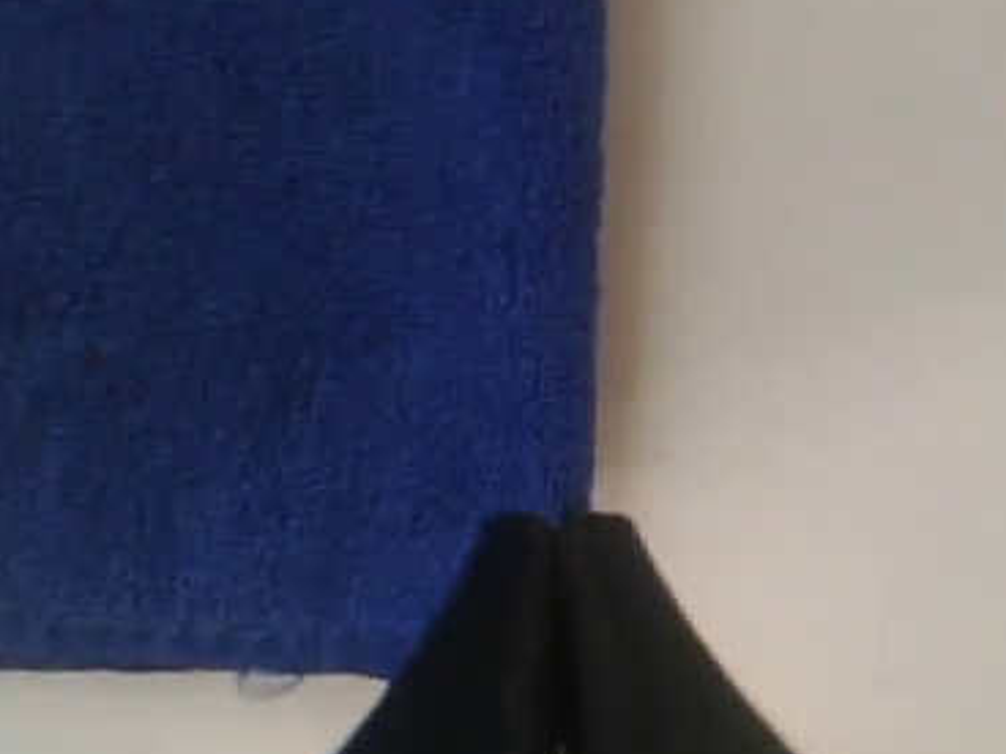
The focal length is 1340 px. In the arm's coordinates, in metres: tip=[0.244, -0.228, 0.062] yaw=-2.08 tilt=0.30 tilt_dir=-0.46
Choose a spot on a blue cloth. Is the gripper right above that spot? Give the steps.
Blue cloth: at (140, 6)
Spot straight below the gripper: (558, 506)
Offset right in the picture ≈ -0.051 m
Offset up in the picture ≈ 0.058 m
Picture right, in the arm's axes = (cos(yaw), sin(yaw)) = (cos(-2.08), sin(-2.08)) = (-0.487, -0.873)
Picture up, in the arm's axes = (-sin(yaw), cos(yaw)) = (0.873, -0.487)
Move = offset right * picture right + offset up * picture up = -0.051 * (-0.487, -0.873) + 0.058 * (0.873, -0.487) = (0.075, 0.016) m
New position = tip + move = (0.244, -0.228) + (0.075, 0.016) = (0.319, -0.212) m
Length of the move = sqrt(0.075^2 + 0.016^2) = 0.077 m
Lined up (within 0.02 m)? 0.077 >= 0.02, so no
